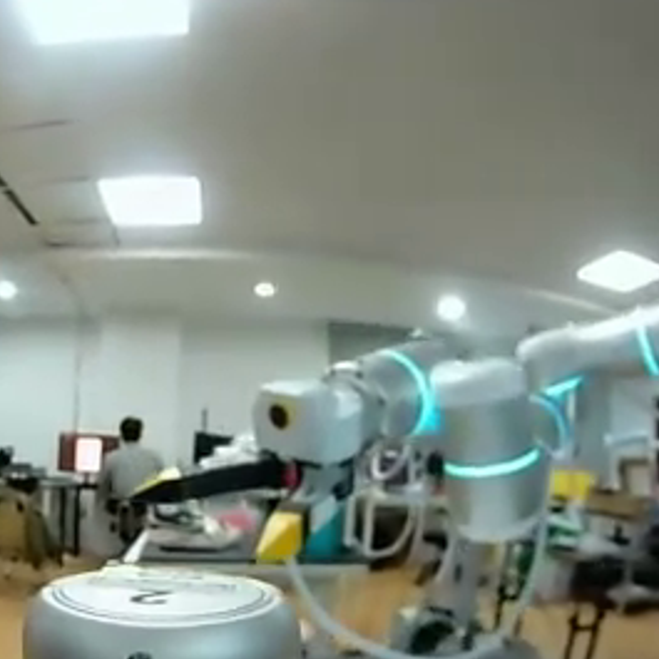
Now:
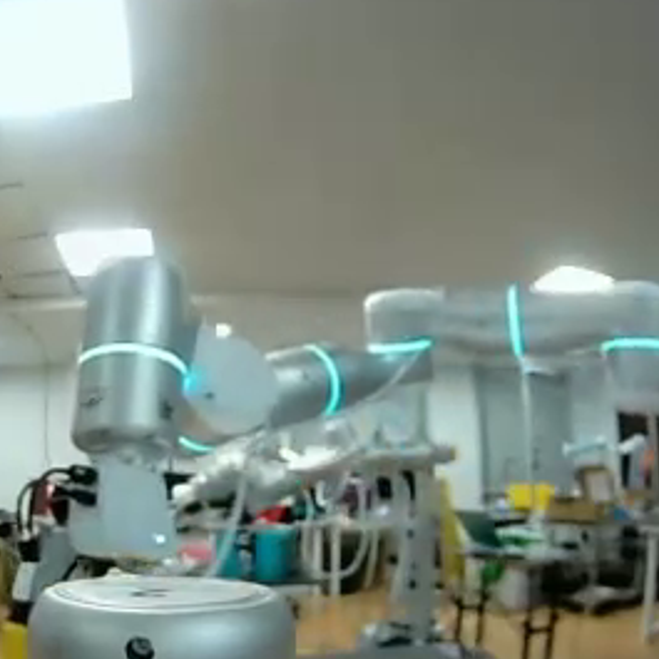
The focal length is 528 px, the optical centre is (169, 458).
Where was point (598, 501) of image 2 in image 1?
[638, 496]
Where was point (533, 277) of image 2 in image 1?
[585, 261]
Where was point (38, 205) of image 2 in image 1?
[81, 146]
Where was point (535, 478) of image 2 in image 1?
[575, 466]
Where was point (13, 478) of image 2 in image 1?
[42, 431]
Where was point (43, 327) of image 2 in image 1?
[80, 277]
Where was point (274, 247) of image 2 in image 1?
[327, 205]
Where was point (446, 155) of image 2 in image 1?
[514, 121]
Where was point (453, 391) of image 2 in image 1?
hidden
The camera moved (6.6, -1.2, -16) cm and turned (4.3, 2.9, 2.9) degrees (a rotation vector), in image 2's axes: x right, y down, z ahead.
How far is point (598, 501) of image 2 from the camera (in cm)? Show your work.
Match in image 1: (638, 496)
Lens distortion: too large to triangulate
Depth: about 313.6 cm
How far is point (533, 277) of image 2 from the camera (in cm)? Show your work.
Match in image 1: (585, 261)
Lens distortion: too large to triangulate
Depth: about 323.2 cm
